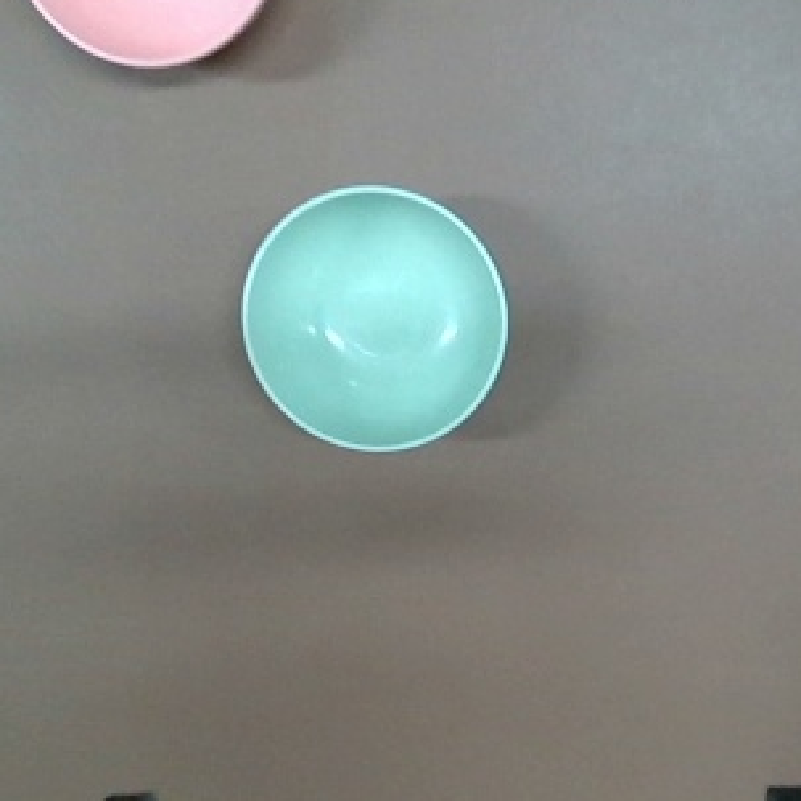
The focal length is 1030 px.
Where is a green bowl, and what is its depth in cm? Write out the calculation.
Location: (374, 300)
Opposite edges: (244, 319), (506, 319)
Apparent size = 506 - 244 = 262 px
Physical size: about 13.8 cm
Distance = focal length * physical size / apparent size = 1030 * 13.8 / 262 = 54.3 cm
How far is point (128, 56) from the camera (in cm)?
52.0
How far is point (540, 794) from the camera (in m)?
0.632
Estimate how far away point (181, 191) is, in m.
0.561
